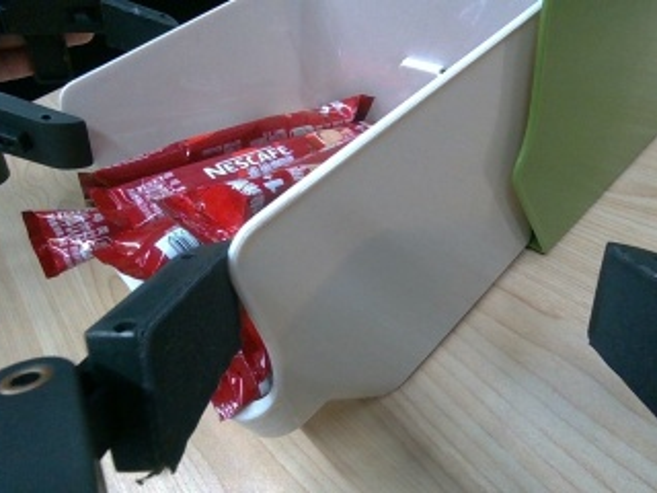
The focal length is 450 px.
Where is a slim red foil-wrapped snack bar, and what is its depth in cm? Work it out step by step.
Pixel: (280, 128)
Edges: (90, 178), (370, 103)
Size in pixels = sqrt((370 - 90)^2 + (178 - 103)^2) = 290 px
Physical size ≈ 13.1 cm
Depth = focal length * physical size / size in pixels = 450 * 13.1 / 290 = 20.3 cm
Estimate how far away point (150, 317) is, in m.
0.065
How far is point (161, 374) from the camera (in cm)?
6.6
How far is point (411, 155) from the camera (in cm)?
10.1
